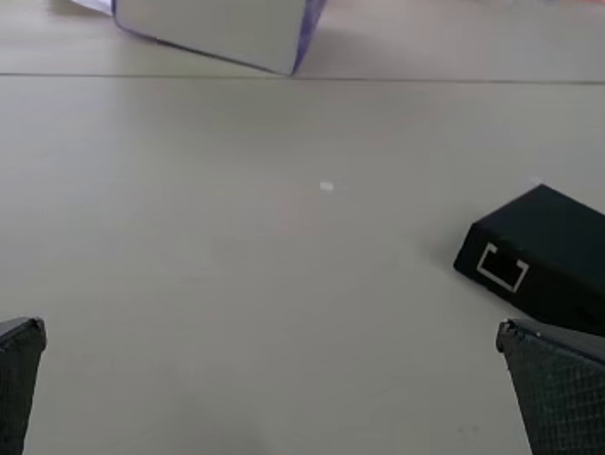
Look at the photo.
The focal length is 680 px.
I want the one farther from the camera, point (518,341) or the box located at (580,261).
The box located at (580,261).

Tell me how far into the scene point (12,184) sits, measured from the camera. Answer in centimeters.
18 cm.

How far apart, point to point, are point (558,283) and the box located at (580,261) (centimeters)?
1 cm.

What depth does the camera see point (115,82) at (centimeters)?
25 cm.

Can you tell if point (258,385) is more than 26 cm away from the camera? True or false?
False.

